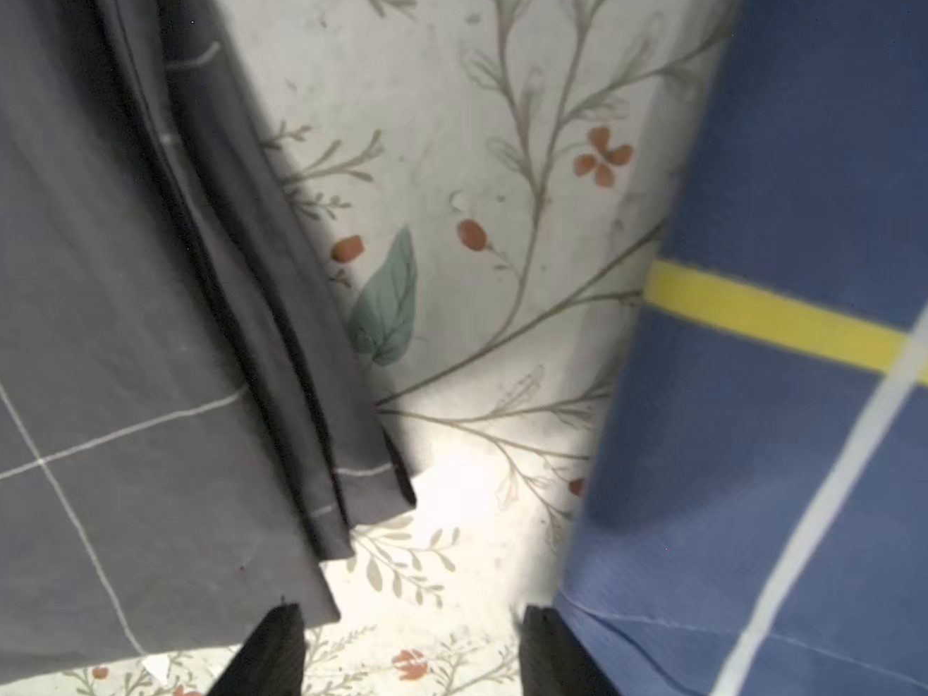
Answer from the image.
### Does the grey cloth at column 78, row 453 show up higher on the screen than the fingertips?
Yes.

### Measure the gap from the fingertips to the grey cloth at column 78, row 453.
10 centimeters.

